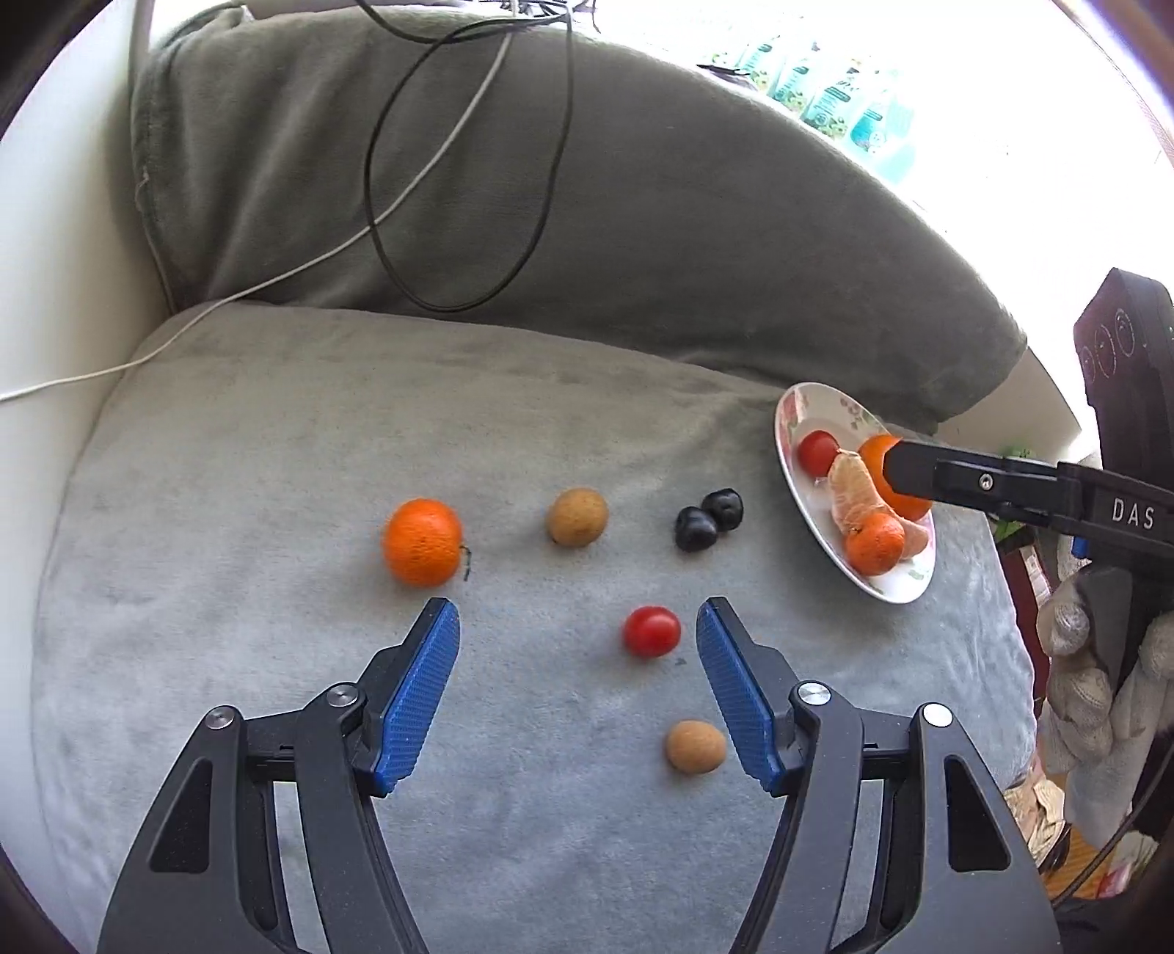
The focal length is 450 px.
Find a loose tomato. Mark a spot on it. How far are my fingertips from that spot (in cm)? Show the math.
Where the fingertips would meet: pixel (577, 604), depth ≈ 13.1 cm
Loose tomato: pixel (652, 630), depth ≈ 19.0 cm
Forward = object depth - fingertip depth = 19.0 - 13.1 = 5.9 cm
Right of the fingertips ≈ 3.3 cm
Down from the fingertips ≈ 2.8 cm
Total distance = √(forward² + right² + down²) = √(5.9² + 3.3² + 2.8²) = 7.3 cm
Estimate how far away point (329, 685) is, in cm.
15.1
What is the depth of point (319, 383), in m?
0.22
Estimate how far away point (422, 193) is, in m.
0.21
